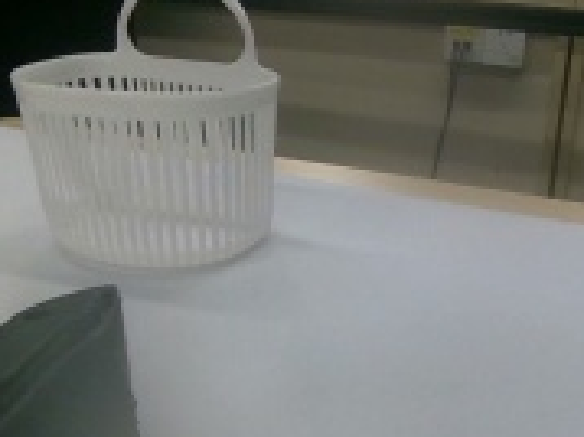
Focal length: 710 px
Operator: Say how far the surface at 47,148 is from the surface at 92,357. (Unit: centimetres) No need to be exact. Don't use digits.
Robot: thirty-one centimetres
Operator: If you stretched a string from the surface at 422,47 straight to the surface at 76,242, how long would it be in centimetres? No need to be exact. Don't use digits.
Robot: one hundred twenty-seven centimetres
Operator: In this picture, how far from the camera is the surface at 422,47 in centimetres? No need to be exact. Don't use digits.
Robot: one hundred fifty-four centimetres
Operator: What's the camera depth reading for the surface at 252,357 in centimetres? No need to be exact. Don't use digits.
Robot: thirty centimetres
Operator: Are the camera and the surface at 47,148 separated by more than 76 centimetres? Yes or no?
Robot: no
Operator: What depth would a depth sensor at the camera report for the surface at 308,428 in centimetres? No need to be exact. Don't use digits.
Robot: twenty-six centimetres
